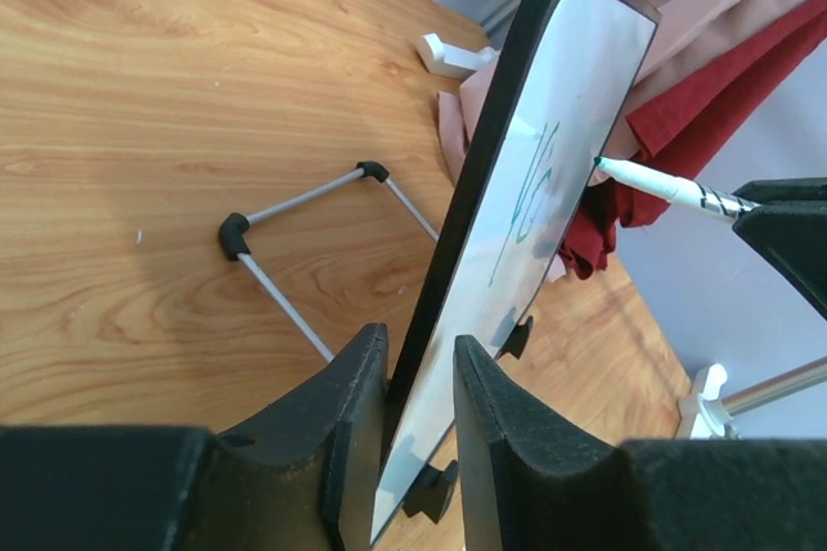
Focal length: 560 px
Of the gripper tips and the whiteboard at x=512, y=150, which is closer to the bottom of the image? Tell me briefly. The gripper tips are closer to the bottom edge than the whiteboard at x=512, y=150.
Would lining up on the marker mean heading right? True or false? True
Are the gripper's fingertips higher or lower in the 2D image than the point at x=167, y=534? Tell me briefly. In the 2D image, the gripper's fingertips appear higher than the point at x=167, y=534.
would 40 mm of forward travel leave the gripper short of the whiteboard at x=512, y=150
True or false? False
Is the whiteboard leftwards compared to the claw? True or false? False
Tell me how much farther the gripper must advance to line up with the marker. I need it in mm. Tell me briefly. Something like 69 mm.
